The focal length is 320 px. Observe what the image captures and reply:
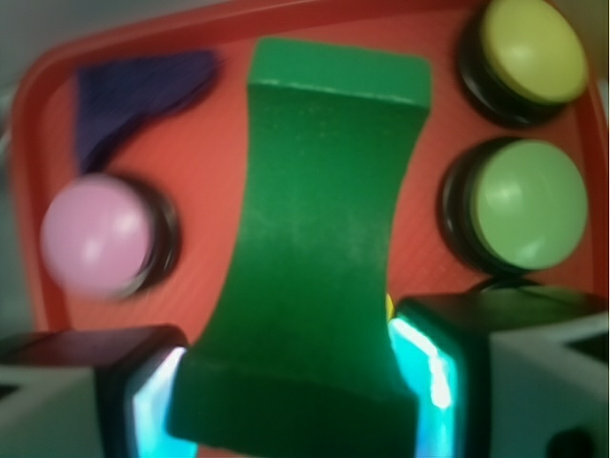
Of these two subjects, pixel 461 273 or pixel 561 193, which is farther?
pixel 461 273

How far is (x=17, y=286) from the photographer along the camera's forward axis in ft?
0.733

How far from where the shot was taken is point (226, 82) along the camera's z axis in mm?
211

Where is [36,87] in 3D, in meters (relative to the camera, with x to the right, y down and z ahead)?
(-0.182, -0.105, 0.208)

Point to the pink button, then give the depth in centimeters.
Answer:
[96, 238], 18.3 centimeters

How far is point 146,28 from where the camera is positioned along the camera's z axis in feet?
0.668

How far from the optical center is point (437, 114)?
0.669ft

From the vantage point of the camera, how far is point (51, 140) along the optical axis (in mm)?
217

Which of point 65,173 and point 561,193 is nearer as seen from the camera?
point 561,193

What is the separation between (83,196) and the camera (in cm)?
18.4

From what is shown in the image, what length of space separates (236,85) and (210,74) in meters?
0.019

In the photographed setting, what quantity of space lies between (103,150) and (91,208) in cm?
4.7

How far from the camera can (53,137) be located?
217 millimetres

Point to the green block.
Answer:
(318, 247)

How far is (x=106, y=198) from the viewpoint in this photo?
0.183 m

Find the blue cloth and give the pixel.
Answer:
[133,90]

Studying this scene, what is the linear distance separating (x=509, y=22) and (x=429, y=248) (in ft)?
0.465

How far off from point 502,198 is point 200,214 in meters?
0.184

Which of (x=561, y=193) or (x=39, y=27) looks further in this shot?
(x=39, y=27)

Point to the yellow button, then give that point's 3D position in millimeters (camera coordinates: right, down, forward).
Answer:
(531, 51), at (138, -104, 162)

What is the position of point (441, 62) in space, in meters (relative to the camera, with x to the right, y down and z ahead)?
(0.102, -0.115, 0.203)
